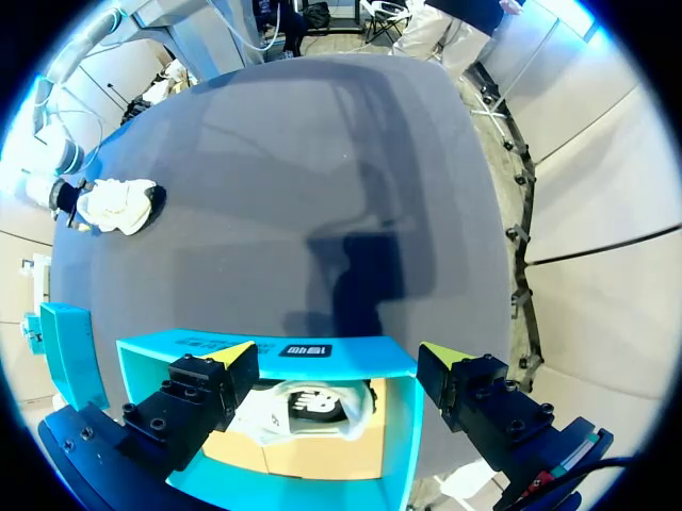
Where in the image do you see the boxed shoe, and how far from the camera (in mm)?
(303,411), 240 mm

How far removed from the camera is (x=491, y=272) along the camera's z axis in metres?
0.319

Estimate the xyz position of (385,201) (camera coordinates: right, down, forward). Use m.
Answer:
(0.071, -0.091, 0.336)

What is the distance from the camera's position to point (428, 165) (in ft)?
1.132

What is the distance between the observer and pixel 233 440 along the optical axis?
0.276 m

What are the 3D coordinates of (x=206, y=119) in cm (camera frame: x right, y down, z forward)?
(-30.1, -31.9, 37.0)

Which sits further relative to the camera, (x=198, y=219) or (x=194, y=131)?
(x=194, y=131)

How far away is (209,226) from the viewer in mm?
335

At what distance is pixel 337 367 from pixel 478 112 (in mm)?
1971

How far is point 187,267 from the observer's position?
0.326 m

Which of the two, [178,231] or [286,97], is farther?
[286,97]

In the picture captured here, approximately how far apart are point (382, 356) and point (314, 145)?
33.8 centimetres

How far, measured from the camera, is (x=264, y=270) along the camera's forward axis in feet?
1.061

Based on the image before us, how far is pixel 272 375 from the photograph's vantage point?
0.559 ft

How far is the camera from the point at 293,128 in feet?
1.173

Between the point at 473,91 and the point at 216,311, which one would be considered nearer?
the point at 216,311

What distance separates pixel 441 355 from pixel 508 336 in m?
0.355

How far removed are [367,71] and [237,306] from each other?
1.820ft
